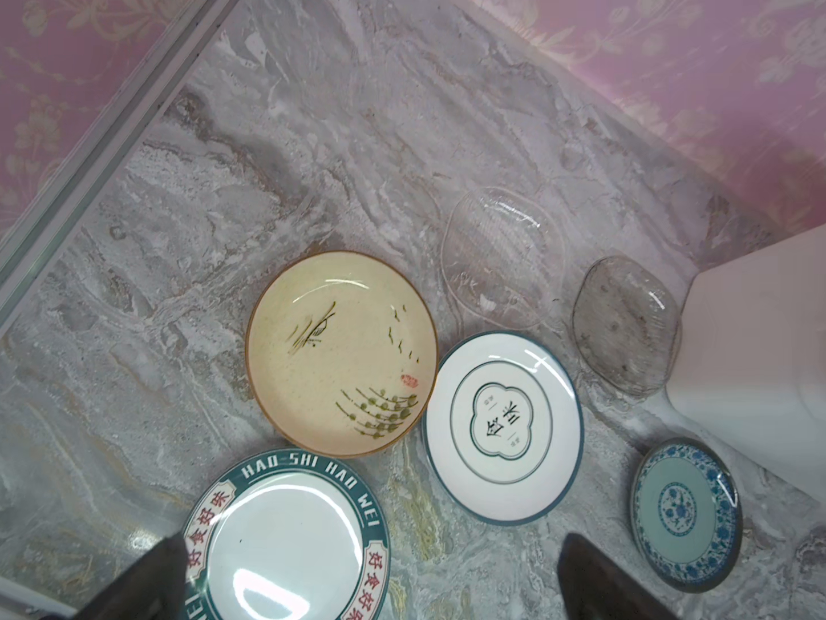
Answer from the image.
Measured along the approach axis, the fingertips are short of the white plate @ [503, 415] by 26.6 cm.
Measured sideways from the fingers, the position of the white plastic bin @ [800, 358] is 38.0 cm to the right.
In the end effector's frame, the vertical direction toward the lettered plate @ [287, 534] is down.
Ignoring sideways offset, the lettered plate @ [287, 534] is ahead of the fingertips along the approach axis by 17.4 cm.
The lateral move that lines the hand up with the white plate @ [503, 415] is 14.3 cm to the right.
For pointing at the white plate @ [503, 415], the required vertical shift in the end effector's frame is down.
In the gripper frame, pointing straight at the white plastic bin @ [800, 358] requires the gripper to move down.
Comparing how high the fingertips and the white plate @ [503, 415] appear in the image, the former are lower.
